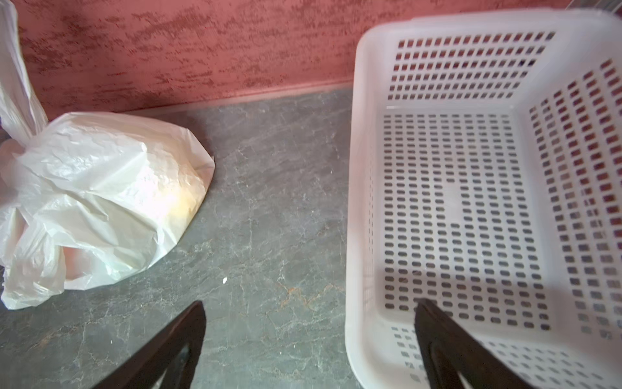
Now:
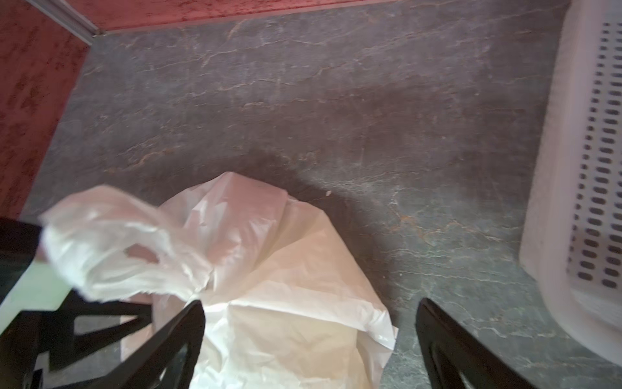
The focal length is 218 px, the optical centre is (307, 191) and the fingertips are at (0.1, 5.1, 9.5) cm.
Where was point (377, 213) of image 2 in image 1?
[269, 290]
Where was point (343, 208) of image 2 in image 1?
[239, 292]
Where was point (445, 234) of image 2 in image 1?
[324, 297]
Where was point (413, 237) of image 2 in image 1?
[300, 306]
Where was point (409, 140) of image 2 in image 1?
[287, 217]
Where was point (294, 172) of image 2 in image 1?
[191, 265]
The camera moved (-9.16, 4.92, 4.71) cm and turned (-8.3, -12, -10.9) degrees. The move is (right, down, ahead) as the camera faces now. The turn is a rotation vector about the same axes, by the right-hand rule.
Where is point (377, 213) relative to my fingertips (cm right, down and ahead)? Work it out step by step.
Same point in image 1: (269, 290)
Lens distortion: small
Corrected for the turn = (269, 290) rotated by (8.3, 12, 10.9) degrees = (302, 248)
Shift in x = 302 - 377 = -75 px
Pixels from centre = 302 - 307 = -5 px
Depth = (focal length * move right - pixels from centre * move ahead) / shift = (218 * (-9.16) - (-5) * 4.71) / (-75) = (-1996.88 - (-23.55)) / (-75) = -1973.33 / (-75) = 26.3 cm
Right of the camera ≈ 8.6 cm
Down from the camera ≈ 2.5 cm
From the fingertips = (right, down, depth) - fingertips = (8.6, 2.5, 26.3) - (0.1, 5.1, 9.5) = (8.5, -2.6, 16.8) cm
Between the fingers? no
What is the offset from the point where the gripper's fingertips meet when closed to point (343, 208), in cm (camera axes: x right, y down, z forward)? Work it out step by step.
Same point in image 1: (239, 292)
Lens distortion: small
Corrected for the turn = (239, 292) rotated by (8.3, 12, 10.9) degrees = (275, 243)
Shift in x = 275 - 343 = -68 px
Pixels from centre = 275 - 307 = -32 px
Depth = (focal length * move right - pixels from centre * move ahead) / shift = (218 * (-9.16) - (-32) * 4.71) / (-68) = (-1996.88 - (-150.72)) / (-68) = -1846.16 / (-68) = 27.1 cm
Right of the camera = (x - centre x) * depth / focal length = (343 - 307) * 27.1 / 218 = 4.5 cm
Down from the camera = (y - centre y) * depth / focal length = (208 - 191) * 27.1 / 218 = 2.1 cm
From the fingertips = (right, down, depth) - fingertips = (4.5, 2.1, 27.1) - (0.1, 5.1, 9.5) = (4.4, -3.0, 17.6) cm
Between the fingers? no
